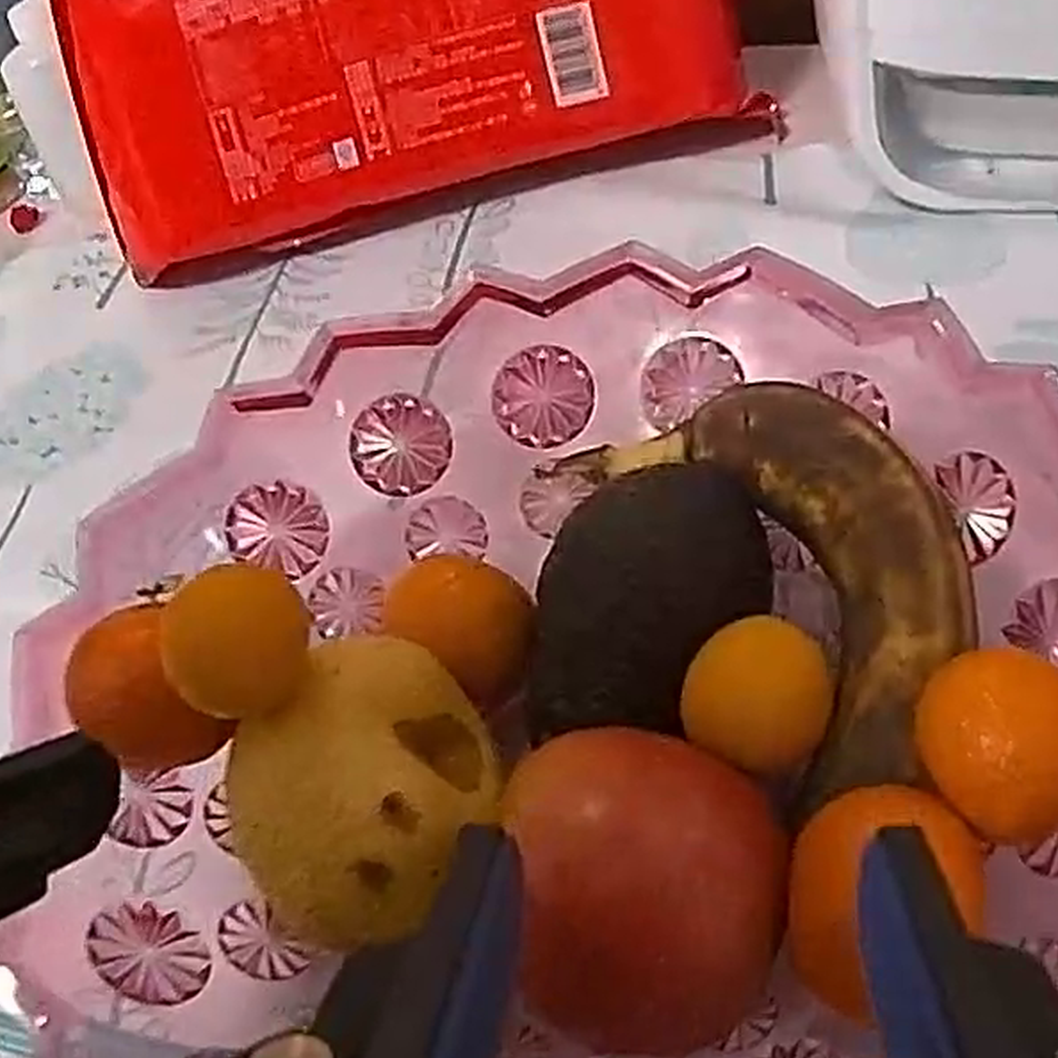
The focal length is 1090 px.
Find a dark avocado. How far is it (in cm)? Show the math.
Location: (651, 594)
Opposite edges: (537, 607), (774, 592)
Size in pixels = sqrt((774 - 537)^2 + (607 - 592)^2) = 237 px
Real size ≈ 5.6 cm
Distance = focal length * real size / size in pixels = 1090 * 5.6 / 237 = 25.8 cm
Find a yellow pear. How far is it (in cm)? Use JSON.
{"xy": [357, 781], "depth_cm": 20.9}
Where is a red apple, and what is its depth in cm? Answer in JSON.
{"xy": [642, 878], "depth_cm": 19.3}
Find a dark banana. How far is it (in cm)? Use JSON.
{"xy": [864, 522], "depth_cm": 24.7}
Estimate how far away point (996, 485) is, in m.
0.26
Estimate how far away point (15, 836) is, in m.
0.12
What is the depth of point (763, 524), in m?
0.26
